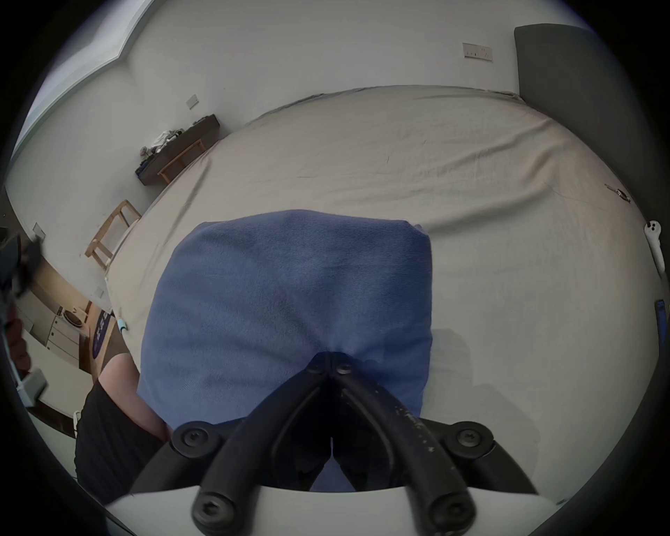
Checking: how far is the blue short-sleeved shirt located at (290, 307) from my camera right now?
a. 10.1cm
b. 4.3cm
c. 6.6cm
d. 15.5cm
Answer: a. 10.1cm
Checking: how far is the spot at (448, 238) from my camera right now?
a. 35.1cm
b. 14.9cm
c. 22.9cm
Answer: b. 14.9cm
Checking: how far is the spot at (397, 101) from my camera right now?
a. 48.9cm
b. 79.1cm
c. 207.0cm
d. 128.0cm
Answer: a. 48.9cm
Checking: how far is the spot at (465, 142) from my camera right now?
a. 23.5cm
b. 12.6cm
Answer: a. 23.5cm
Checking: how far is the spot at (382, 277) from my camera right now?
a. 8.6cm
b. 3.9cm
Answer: a. 8.6cm
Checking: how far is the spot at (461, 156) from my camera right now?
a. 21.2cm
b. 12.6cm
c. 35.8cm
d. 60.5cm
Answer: a. 21.2cm
